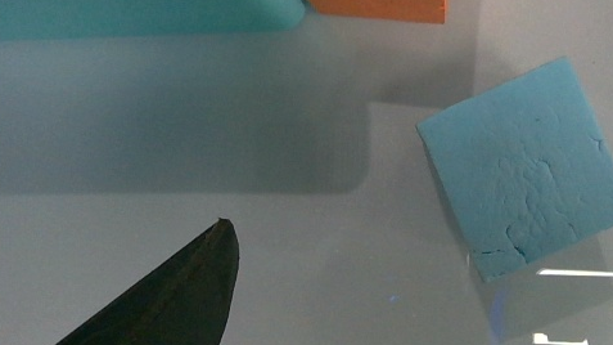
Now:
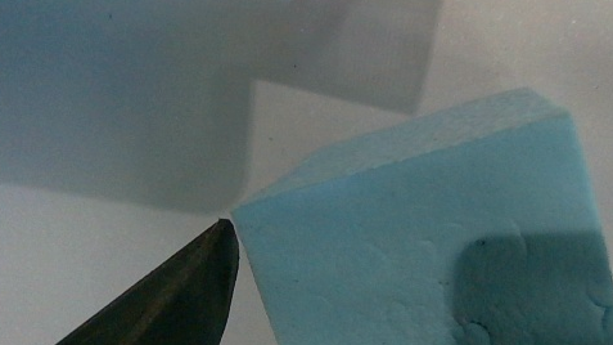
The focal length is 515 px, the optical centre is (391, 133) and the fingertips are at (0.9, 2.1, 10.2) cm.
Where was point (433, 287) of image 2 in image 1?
[519, 145]
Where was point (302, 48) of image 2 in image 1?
[396, 80]
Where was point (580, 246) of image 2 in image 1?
[581, 114]
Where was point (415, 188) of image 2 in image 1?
[504, 99]
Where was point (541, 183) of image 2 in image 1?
[559, 88]
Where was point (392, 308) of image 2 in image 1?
[500, 160]
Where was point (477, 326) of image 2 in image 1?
[542, 162]
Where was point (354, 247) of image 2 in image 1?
[478, 132]
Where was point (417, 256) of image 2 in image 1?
[509, 132]
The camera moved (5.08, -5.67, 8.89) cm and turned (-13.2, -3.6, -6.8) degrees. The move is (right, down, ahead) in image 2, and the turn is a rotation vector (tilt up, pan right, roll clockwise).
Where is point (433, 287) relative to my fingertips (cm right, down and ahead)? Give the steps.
In image 1: (519, 145)
Lens distortion: small
With the camera's turn undone = (519, 145) rotated by (13.2, 3.6, 6.8) degrees = (561, 42)
Parallax in y = 42 - 287 = -245 px
Pixels from centre = 42 - 133 = -91 px
Depth = (focal length × move down - pixels from centre × move ahead) / parallax = (515 × (-5.67) - (-91) × 8.89) / (-245) = (-2920.05 - (-808.99)) / (-245) = -2111.06 / (-245) = 8.6 cm
Right of the camera = (x - centre x) × depth / focal length = (433 - 391) × 8.6 / 515 = 0.7 cm
Down from the camera = (y - centre y) × depth / focal length = (287 - 133) × 8.6 / 515 = 2.6 cm
Offset = (right, down, depth) - fingertips = (0.7, 2.6, 8.6) - (0.9, 2.1, 10.2) = (-0.2, 0.5, -1.6) cm
Is that point where the fingertips would close? yes
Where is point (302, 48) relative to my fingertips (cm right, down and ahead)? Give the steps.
In image 1: (396, 80)
Lens distortion: small
With the camera's turn undone = (396, 80) rotated by (13.2, 3.6, 6.8) degrees = (444, -42)
Parallax in x = 444 - 302 = 142 px
Pixels from centre = 444 - 391 = 53 px
Depth = (focal length × move right - pixels from centre × move ahead) / parallax = (515 × 5.08 - 53 × 8.89) / 142 = (2616.2 - 471.17) / 142 = 2145.03 / 142 = 15.1 cm
Right of the camera = (x - centre x) × depth / focal length = (302 - 391) × 15.1 / 515 = -2.6 cm
Down from the camera = (y - centre y) × depth / focal length = (48 - 133) × 15.1 / 515 = -2.5 cm
Offset = (right, down, depth) - fingertips = (-2.6, -2.5, 15.1) - (0.9, 2.1, 10.2) = (-3.5, -4.6, 4.9) cm
Is that point where the fingertips would close? no
